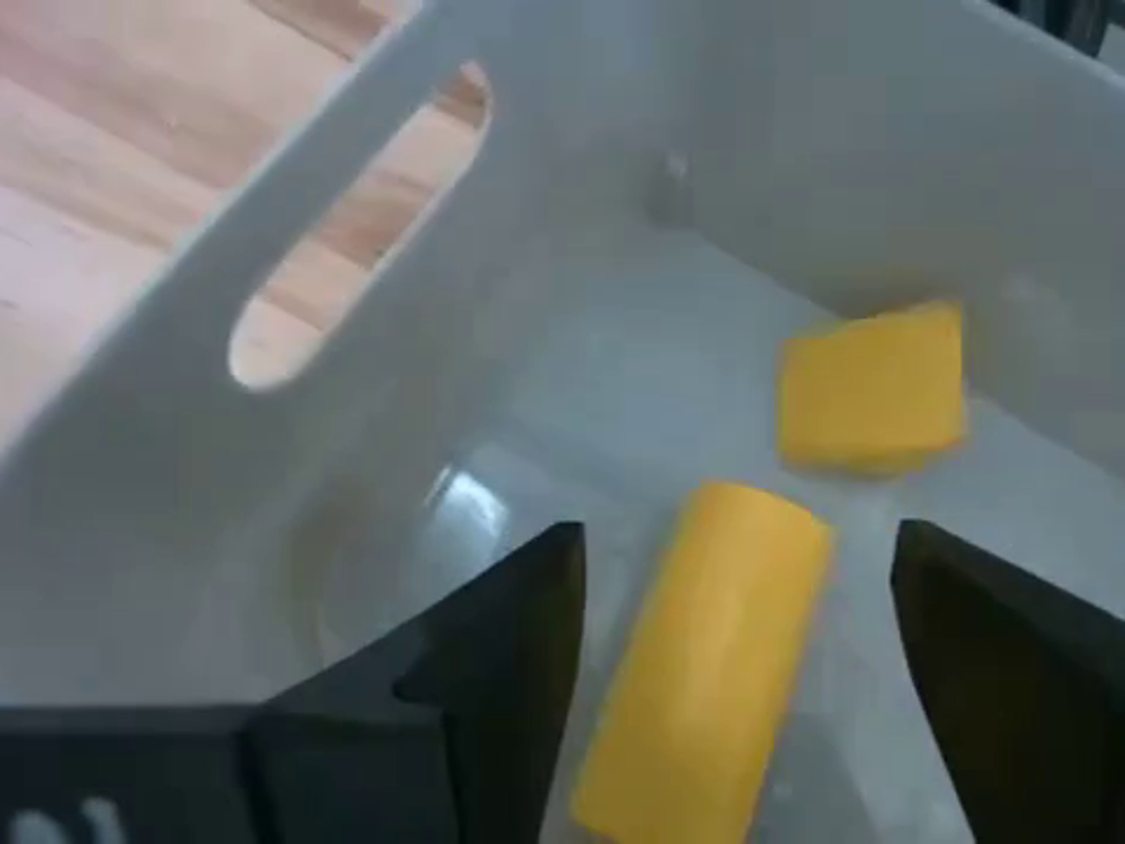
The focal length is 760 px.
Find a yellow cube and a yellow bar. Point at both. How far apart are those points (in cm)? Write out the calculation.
Yellow cube: pixel (870, 388), depth ≈ 15.6 cm
Yellow bar: pixel (706, 620), depth ≈ 11.9 cm
Offset across the image ≈ 5.2 cm
Depth offset = 15.6 − 11.9 = 3.7 cm
Straight-line distance = √(offset across the image² + depth offset²) = √(5.2² + 3.7²) = 6.4 cm
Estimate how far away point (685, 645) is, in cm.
11.8
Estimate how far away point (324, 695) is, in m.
0.060
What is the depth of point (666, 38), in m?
0.137
